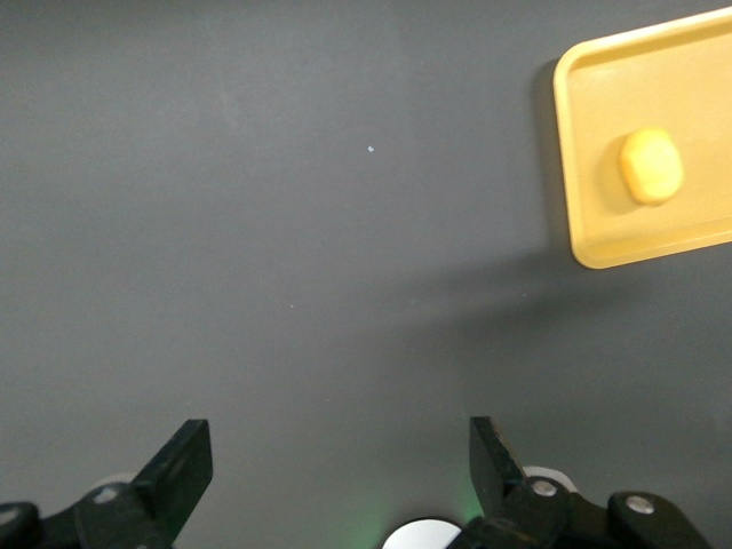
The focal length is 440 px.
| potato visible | Yes. |
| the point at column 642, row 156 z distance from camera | 49.8 cm. |
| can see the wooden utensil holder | No. |
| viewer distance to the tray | 56.5 cm. |
